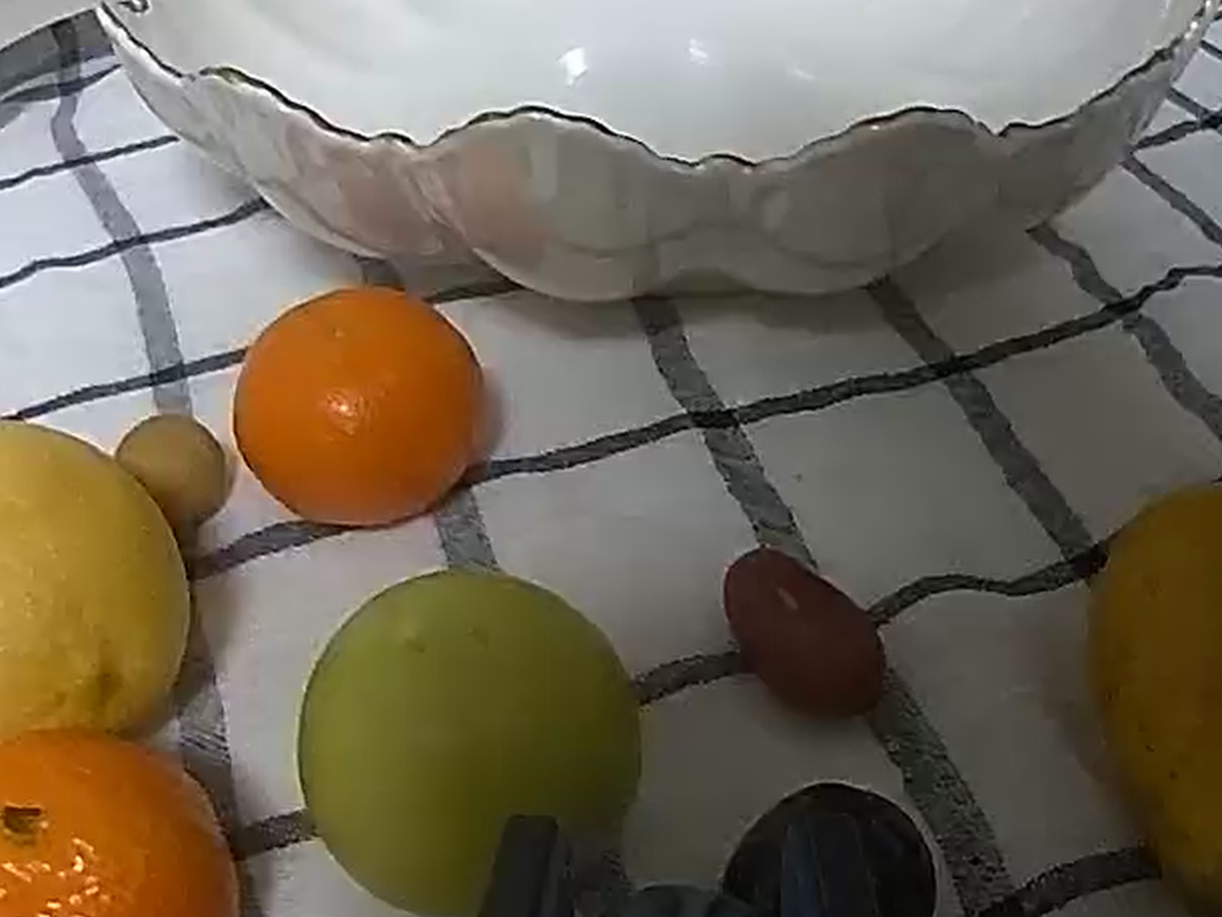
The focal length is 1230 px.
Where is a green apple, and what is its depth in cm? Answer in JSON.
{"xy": [462, 702], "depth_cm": 14.9}
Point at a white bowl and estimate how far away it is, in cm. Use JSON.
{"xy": [562, 44], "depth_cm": 36.1}
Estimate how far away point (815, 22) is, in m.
0.367
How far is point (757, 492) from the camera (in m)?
0.232
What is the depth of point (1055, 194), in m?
0.245
